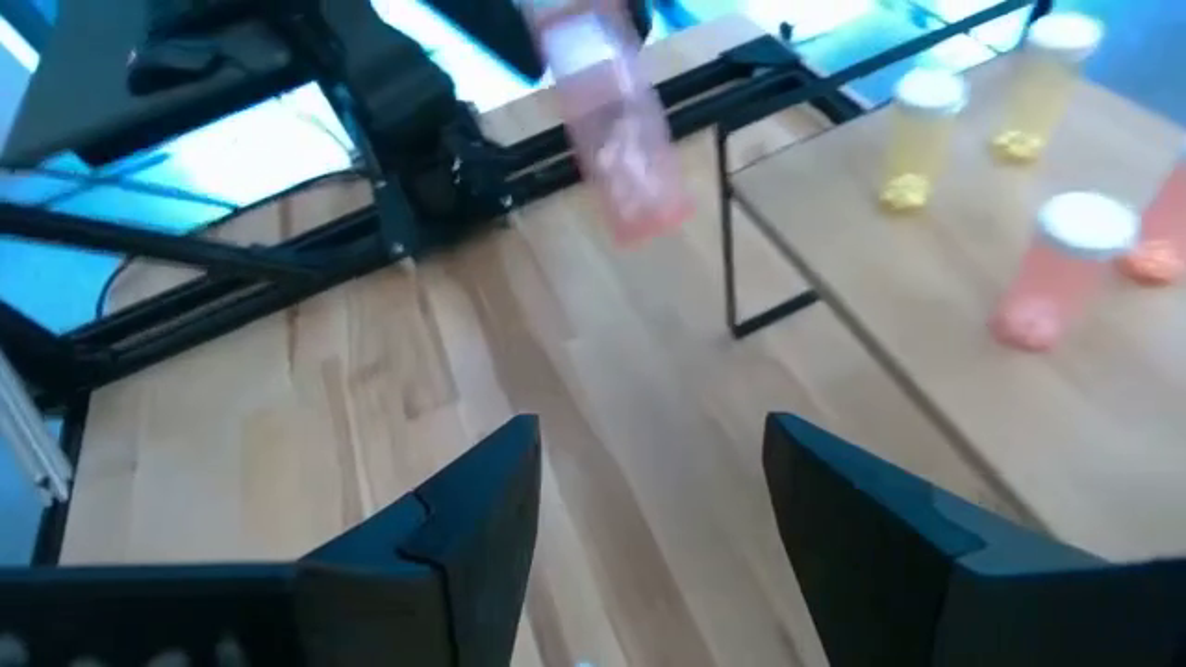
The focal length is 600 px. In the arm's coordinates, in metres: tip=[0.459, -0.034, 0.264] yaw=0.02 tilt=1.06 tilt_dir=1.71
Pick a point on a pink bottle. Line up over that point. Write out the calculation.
Pink bottle: pixel (1088, 225)
Going straight down, the gripper lands: below the picture
Offset right in the picture ≈ 0.139 m
Offset up in the picture ≈ 0.097 m
Picture right, in the arm's axes = (cos(yaw), sin(yaw)) = (cos(0.02), sin(0.02)) = (1.000, 0.020)
Picture up, in the arm's axes = (-sin(yaw), cos(yaw)) = (-0.020, 1.000)
Move = offset right · picture right + offset up · picture up = 0.139 · (1.000, 0.020) + 0.097 · (-0.020, 1.000) = (0.137, 0.100) m
New position = tip + move = (0.459, -0.034) + (0.137, 0.100) = (0.596, 0.066) m
Length of the move = √(0.137² + 0.100²) = 0.170 m
Lined up already (within 0.02 m)? 0.170 ≥ 0.02, so no
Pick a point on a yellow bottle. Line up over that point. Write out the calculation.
Yellow bottle: pixel (1064, 36)
Going straight down, the gripper lands: below the picture
Offset right in the picture ≈ 0.176 m
Offset up in the picture ≈ 0.203 m
Picture right, in the arm's axes = (cos(yaw), sin(yaw)) = (cos(0.02), sin(0.02)) = (1.000, 0.020)
Picture up, in the arm's axes = (-sin(yaw), cos(yaw)) = (-0.020, 1.000)
Move = offset right · picture right + offset up · picture up = 0.176 · (1.000, 0.020) + 0.203 · (-0.020, 1.000) = (0.172, 0.207) m
New position = tip + move = (0.459, -0.034) + (0.172, 0.207) = (0.631, 0.173) m
Length of the move = √(0.172² + 0.207²) = 0.269 m
Lined up already (within 0.02 m)? 0.269 ≥ 0.02, so no
